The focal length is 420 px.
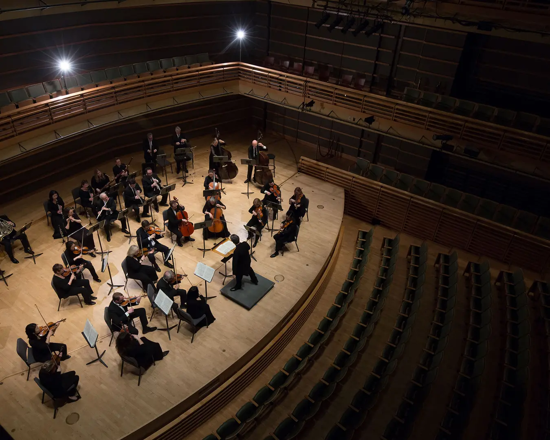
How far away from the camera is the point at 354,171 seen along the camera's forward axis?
527 inches

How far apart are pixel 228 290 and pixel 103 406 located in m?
3.25

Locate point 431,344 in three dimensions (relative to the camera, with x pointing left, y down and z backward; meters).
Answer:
(-3.27, 2.59, -8.73)

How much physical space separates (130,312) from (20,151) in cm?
530

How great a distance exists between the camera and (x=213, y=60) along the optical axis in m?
15.5

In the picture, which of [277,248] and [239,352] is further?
[277,248]

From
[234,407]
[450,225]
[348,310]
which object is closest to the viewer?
[234,407]

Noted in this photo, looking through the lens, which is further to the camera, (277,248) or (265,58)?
(265,58)

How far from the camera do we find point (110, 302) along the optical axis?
8047mm

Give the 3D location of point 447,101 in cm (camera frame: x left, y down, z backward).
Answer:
(-496, -342, -1205)

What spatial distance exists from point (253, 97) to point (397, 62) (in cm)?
489

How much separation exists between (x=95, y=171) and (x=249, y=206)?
4227 millimetres

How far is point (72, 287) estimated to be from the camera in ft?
27.5

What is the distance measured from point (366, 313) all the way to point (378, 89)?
311 inches

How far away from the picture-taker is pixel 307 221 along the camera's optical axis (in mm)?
11641

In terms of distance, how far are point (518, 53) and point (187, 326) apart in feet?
36.1

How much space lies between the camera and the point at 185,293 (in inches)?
318

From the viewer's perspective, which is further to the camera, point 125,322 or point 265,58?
point 265,58

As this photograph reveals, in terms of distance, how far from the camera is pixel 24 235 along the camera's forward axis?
9.55m

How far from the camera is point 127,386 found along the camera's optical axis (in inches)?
285

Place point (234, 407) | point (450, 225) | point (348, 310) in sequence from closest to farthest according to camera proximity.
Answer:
1. point (234, 407)
2. point (348, 310)
3. point (450, 225)

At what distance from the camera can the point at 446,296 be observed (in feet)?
32.4

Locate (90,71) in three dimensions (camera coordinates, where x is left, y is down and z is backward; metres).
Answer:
(5.51, -4.42, -12.45)
